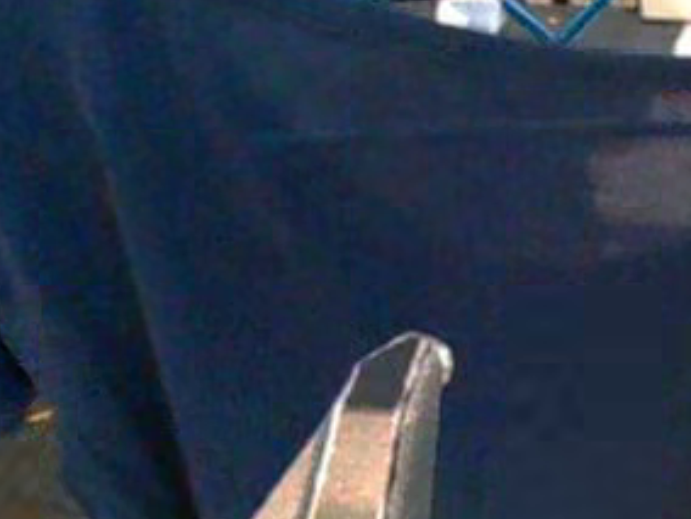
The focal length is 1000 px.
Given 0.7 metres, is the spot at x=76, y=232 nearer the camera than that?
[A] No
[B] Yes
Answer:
B
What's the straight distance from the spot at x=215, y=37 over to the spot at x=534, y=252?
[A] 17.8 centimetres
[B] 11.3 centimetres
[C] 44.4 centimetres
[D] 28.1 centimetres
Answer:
B
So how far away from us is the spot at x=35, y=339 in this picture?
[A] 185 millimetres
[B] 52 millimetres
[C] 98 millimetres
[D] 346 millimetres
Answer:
D
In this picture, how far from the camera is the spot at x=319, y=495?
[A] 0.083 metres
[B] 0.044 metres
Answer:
A
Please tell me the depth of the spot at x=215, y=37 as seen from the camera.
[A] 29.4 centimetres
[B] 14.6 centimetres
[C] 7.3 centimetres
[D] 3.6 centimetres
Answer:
A
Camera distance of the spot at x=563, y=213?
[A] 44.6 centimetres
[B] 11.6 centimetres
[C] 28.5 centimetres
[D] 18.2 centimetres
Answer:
C
